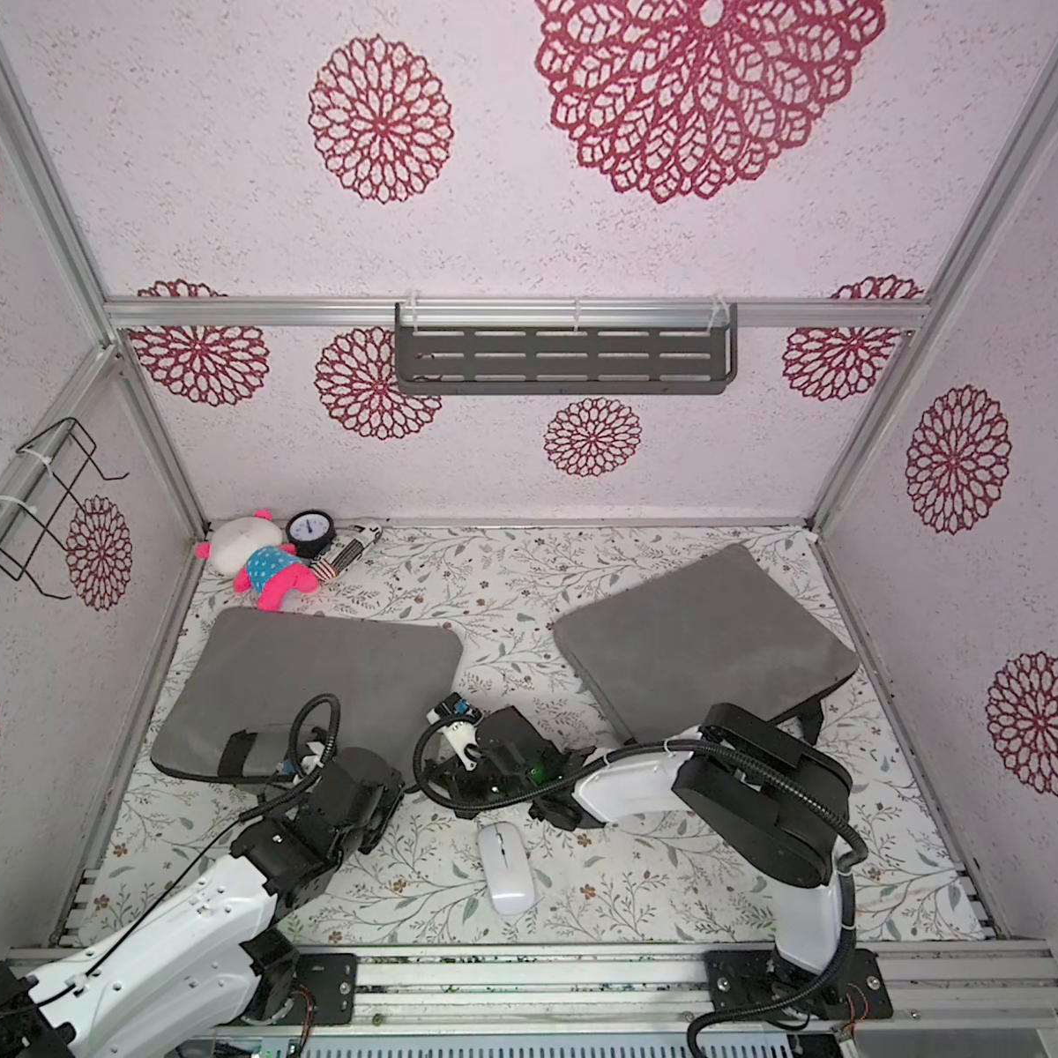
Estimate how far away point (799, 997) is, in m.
0.615
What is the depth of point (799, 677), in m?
0.992
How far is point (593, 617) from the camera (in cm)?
106.7
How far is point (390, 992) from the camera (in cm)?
76.8
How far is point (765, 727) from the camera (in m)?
0.545
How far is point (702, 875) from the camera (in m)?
0.839
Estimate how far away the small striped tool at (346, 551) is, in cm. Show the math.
Actual size ≈ 14.8 cm
Endpoints: (314, 576), (379, 526)
Apparent size = √((379 − 314)² + (576 − 526)²) = 82 px
Focal length ≈ 660 px
Distance = focal length × actual size / apparent size = 660 × 14.8 / 82 = 119.1 cm
